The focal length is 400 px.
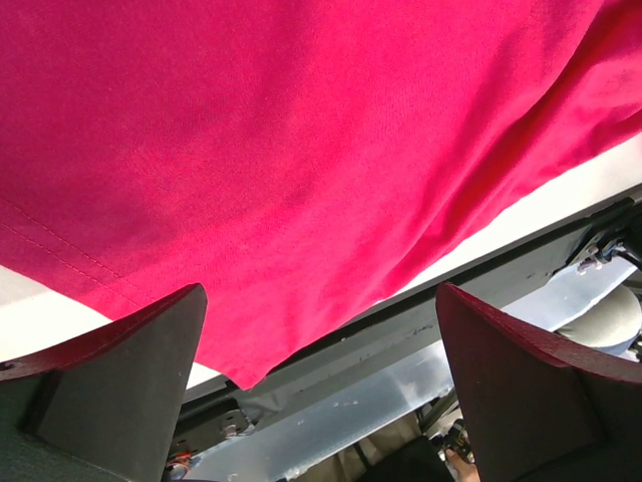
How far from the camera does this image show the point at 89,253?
14.3 cm

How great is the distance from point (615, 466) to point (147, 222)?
14.5 centimetres

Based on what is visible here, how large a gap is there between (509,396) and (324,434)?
21.50 inches

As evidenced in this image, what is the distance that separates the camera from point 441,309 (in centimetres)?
14.5

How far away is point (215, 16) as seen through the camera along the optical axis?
10.2cm

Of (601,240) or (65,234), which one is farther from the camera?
(601,240)

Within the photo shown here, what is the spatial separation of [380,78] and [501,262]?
0.298m

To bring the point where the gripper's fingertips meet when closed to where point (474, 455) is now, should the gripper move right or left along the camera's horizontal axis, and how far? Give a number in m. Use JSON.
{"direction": "right", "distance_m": 0.046}

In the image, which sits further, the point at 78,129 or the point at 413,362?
the point at 413,362

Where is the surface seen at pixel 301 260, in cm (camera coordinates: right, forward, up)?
(-1.2, 21.0, -0.7)

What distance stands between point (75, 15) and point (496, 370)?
0.131 metres

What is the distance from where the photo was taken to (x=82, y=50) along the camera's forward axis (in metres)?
0.095

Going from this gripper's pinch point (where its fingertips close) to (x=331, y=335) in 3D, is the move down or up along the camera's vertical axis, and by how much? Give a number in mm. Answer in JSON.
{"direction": "down", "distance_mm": 57}

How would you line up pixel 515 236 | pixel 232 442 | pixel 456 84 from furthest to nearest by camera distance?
pixel 232 442 > pixel 515 236 > pixel 456 84

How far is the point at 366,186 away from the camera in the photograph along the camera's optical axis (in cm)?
18.6

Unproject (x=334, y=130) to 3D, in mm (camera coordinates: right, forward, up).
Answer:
(4, 147, 44)

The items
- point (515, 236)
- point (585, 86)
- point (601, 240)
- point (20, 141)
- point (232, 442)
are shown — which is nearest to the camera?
point (20, 141)

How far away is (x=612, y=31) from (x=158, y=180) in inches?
8.29

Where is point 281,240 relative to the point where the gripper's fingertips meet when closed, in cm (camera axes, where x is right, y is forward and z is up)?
(-1.8, 3.9, 2.0)

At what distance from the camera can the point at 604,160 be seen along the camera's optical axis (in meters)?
0.310

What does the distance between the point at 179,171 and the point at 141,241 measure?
3.5 cm

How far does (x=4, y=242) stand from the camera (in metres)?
0.123

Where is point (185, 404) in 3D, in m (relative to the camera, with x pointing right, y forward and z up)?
(-0.104, 0.294, -0.118)

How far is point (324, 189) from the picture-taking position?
0.565 ft

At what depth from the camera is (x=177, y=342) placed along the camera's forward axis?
0.122 metres

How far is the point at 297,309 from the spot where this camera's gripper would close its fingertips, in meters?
0.104
